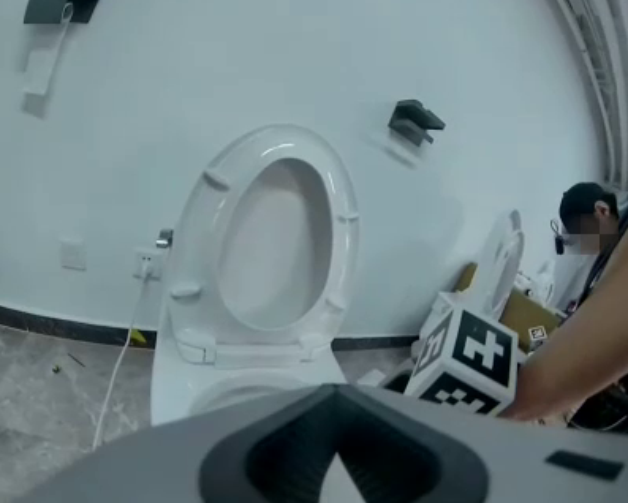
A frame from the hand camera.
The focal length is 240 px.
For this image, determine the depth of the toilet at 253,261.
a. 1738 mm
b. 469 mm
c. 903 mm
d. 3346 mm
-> b
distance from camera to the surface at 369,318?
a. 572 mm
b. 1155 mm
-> b
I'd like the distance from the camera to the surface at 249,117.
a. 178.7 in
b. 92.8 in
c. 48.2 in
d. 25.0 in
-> d
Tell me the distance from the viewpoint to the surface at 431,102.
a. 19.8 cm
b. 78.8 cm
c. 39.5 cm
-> b
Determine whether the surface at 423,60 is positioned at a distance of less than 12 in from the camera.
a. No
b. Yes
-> a
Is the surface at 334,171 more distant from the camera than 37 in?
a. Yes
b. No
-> b
